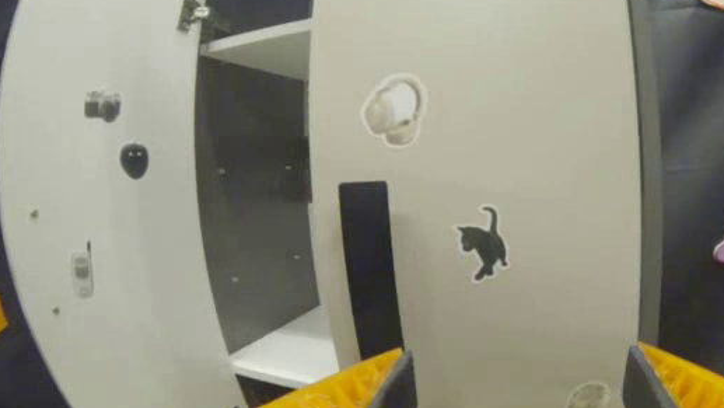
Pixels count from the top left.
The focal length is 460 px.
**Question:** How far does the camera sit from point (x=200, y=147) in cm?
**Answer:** It's roughly 54.2 cm from the lens.

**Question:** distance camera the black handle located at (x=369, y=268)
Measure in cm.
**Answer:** Looks like 31.0 cm.

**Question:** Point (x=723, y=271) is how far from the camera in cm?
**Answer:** About 70.4 cm from the camera.

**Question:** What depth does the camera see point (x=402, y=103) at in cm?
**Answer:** Close to 31.3 cm.

